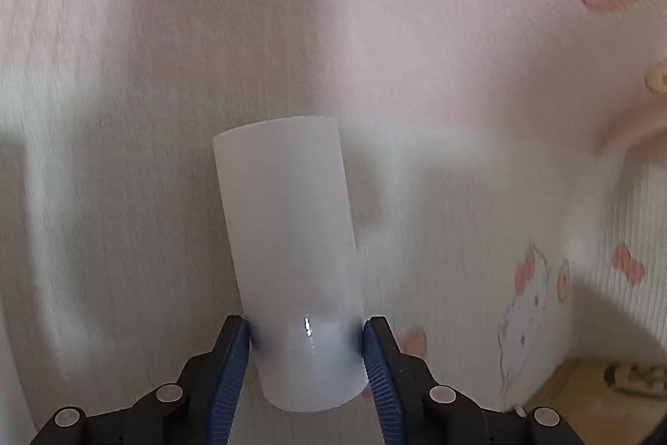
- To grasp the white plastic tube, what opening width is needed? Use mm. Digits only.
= 42
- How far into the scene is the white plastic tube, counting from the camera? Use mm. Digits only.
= 111
